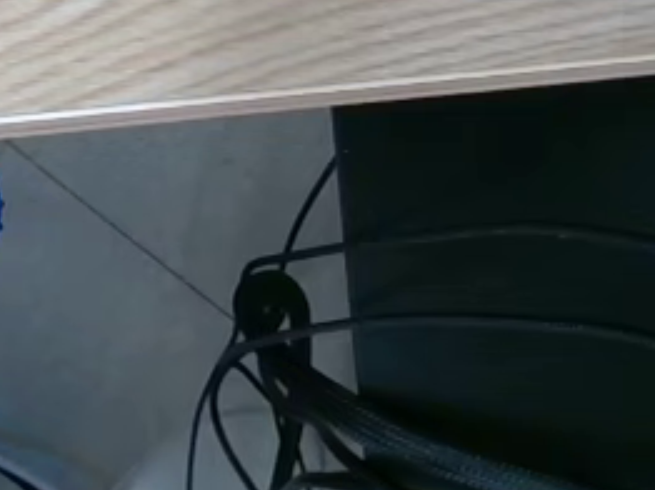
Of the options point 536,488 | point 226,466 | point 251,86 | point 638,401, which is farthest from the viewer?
point 226,466

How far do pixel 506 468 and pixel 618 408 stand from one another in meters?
0.057

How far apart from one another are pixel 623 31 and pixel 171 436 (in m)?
0.772

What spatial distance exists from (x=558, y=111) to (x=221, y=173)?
1.756 feet

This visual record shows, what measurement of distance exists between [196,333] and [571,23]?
0.750 m

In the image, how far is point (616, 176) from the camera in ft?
1.294

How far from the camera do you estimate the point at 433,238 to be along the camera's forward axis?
393mm

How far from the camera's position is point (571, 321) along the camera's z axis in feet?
1.299

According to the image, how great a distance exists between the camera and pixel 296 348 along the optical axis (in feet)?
1.442

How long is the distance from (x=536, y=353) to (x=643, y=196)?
2.99 inches

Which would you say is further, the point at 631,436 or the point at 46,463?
the point at 46,463

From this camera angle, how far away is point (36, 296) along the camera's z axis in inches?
35.16

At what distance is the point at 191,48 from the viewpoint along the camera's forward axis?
0.556 ft

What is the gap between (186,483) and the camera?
34.50 inches

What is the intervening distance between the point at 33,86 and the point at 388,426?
0.247m

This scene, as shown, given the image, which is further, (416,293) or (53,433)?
(53,433)

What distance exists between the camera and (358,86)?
0.557 feet

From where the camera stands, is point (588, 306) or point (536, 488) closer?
point (536, 488)

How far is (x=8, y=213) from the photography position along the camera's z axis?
89.3 centimetres

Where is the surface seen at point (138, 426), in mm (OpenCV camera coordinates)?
(-168, 160, 893)

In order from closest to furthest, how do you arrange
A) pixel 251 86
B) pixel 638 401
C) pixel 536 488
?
pixel 251 86, pixel 536 488, pixel 638 401

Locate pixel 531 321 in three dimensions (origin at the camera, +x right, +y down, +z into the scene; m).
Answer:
(0.080, 0.029, 0.393)

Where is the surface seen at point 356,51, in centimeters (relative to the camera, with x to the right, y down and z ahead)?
(0.5, -3.4, 17.0)
